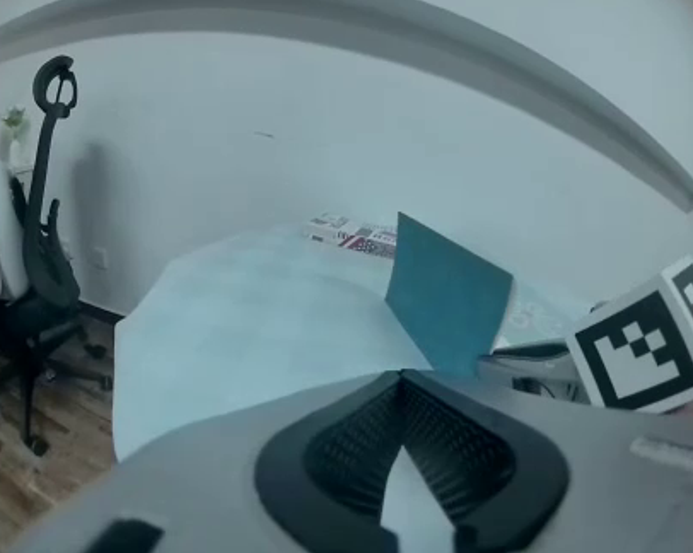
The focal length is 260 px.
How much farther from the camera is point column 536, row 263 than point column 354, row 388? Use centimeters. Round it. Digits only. 88
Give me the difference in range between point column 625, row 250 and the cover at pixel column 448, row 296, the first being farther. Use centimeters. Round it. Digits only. 67
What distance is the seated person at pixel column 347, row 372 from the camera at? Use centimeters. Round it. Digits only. Not in this picture.
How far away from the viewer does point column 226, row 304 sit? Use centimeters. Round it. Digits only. 34
